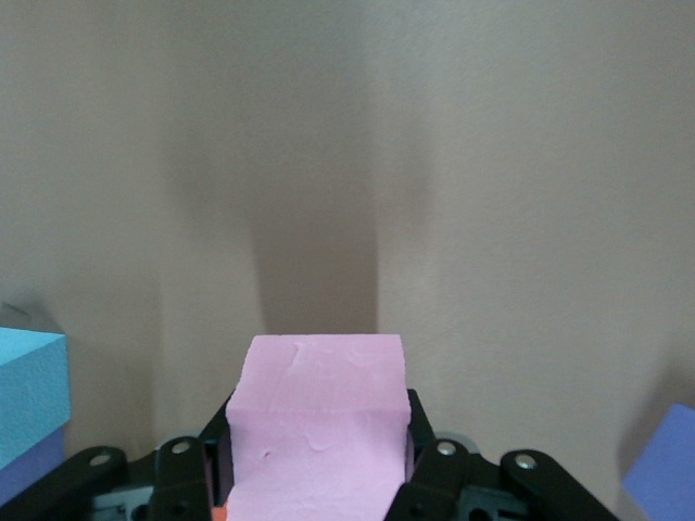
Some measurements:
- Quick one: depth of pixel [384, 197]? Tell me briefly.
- Roughly 23.3 centimeters from the viewpoint.
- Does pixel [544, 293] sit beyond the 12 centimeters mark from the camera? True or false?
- True.
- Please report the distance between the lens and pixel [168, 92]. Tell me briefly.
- I'd estimate 23.2 centimeters.
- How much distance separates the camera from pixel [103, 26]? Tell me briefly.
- Around 22.8 centimeters.
